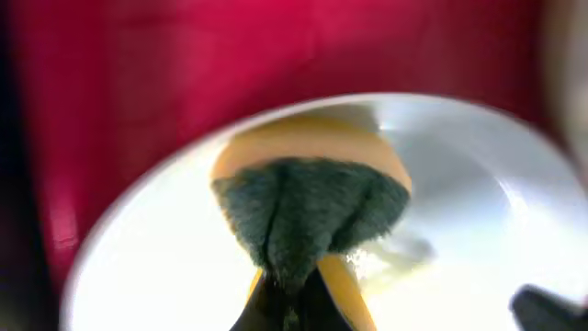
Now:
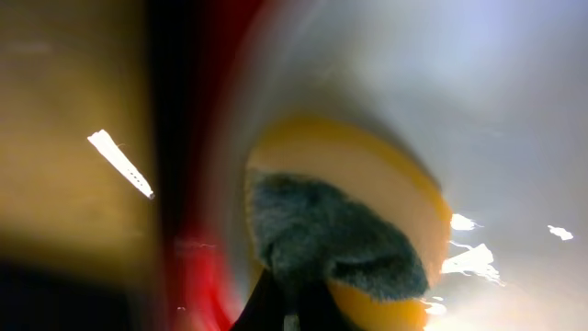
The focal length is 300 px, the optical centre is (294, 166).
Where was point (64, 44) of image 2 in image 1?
out of view
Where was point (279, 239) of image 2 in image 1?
moved
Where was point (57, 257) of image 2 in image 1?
out of view
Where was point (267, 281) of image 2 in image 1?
on the gripper
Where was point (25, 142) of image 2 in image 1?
out of view
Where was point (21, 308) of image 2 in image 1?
out of view
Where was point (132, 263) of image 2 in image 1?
out of view
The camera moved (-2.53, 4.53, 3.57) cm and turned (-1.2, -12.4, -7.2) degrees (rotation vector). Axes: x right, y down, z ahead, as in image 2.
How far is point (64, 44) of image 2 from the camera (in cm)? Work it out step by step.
Same point in image 1: out of view, so can't triangulate
Depth: about 8.6 cm
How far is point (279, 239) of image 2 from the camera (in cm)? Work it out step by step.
Same point in image 1: it moved, so can't triangulate
Depth: about 8.7 cm
